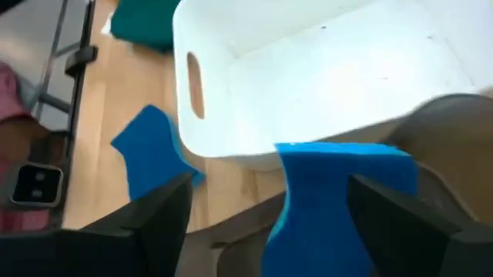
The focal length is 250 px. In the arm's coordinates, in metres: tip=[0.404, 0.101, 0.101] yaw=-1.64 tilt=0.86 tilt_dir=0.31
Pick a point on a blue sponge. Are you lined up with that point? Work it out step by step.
Blue sponge: at (338, 185)
Spot straight below the gripper: (281, 190)
Gap right in the picture ≈ 0.026 m
Gap up in the picture ≈ 0.001 m
Picture right, in the arm's axes = (cos(yaw), sin(yaw)) = (cos(-1.64), sin(-1.64)) = (-0.069, -0.998)
Picture up, in the arm's axes = (-sin(yaw), cos(yaw)) = (0.998, -0.069)
Move = gap right * picture right + gap up * picture up = 0.026 * (-0.069, -0.998) + 0.001 * (0.998, -0.069) = (-0.001, -0.026) m
Target = tip + move = (0.404, 0.101) + (-0.001, -0.026) = (0.403, 0.075) m
Distance to move = sqrt((-0.001)^2 + (-0.026)^2) = 0.026 m
Lined up (within 0.02 m)? 0.026 >= 0.02, so no
